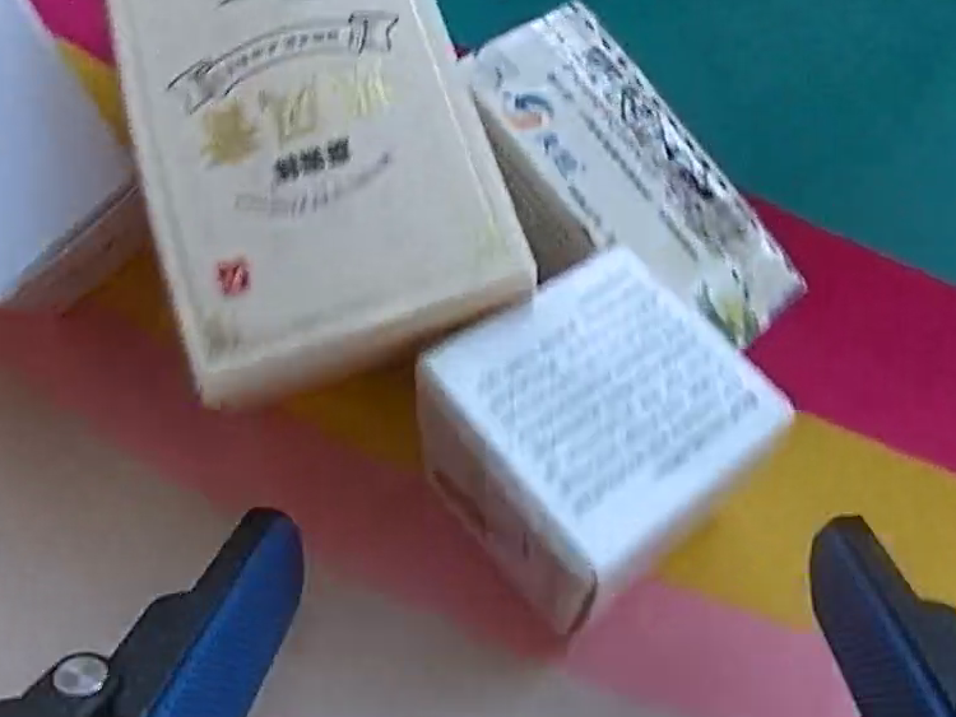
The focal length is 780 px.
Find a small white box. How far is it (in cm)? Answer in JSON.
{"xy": [593, 418], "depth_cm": 10.1}
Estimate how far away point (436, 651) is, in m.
0.118
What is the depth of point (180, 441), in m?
0.126
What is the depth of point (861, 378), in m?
0.147
